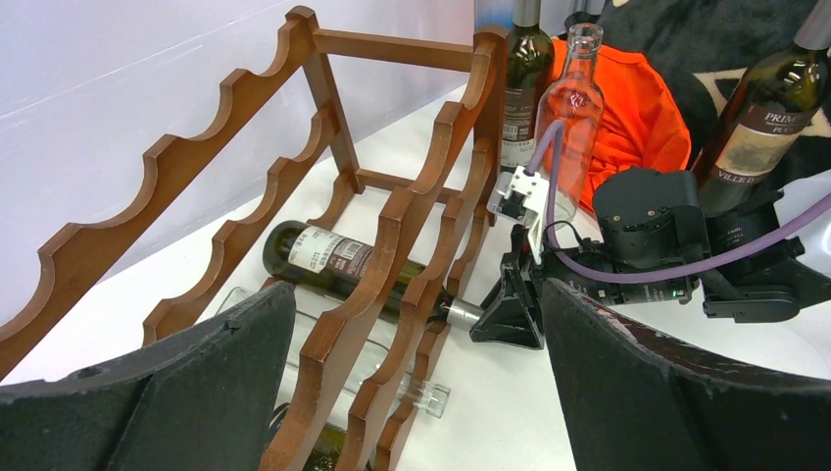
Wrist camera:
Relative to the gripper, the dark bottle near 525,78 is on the right.
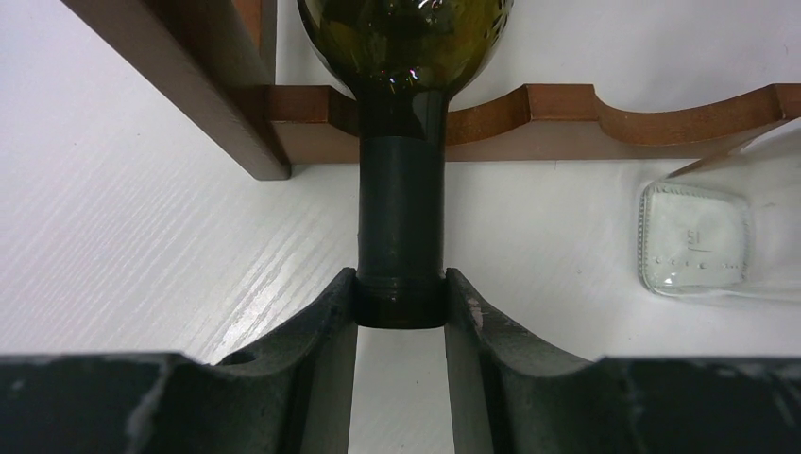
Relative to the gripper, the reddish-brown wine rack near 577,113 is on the right.
